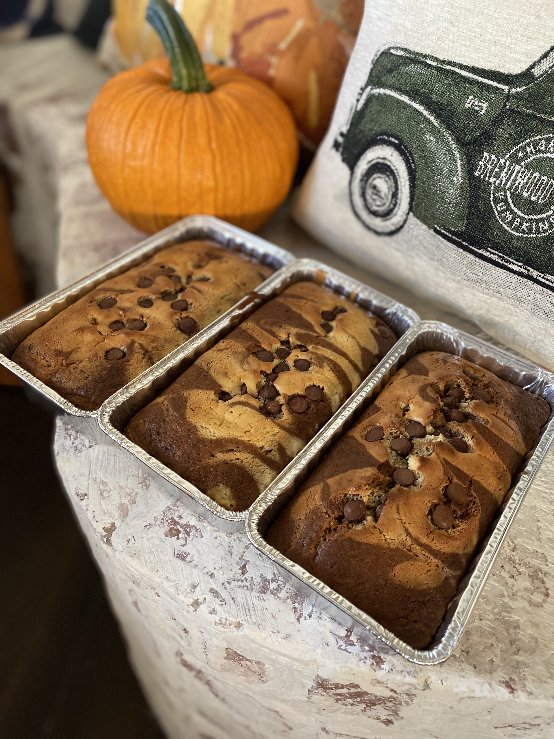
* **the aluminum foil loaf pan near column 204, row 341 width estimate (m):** 0.097
